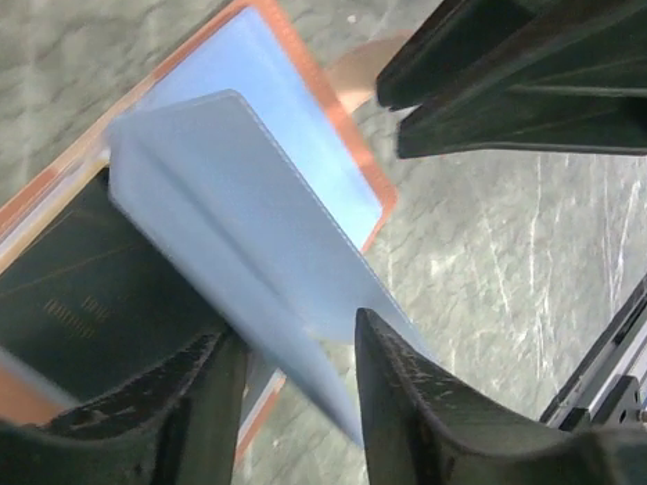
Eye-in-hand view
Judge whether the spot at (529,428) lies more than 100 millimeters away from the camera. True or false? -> False
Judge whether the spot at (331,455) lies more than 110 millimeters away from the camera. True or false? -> True
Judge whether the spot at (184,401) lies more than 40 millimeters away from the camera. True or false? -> True
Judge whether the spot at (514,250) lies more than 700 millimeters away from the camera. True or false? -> False
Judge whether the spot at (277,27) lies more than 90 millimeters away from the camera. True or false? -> True
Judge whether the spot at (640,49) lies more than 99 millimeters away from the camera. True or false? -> True
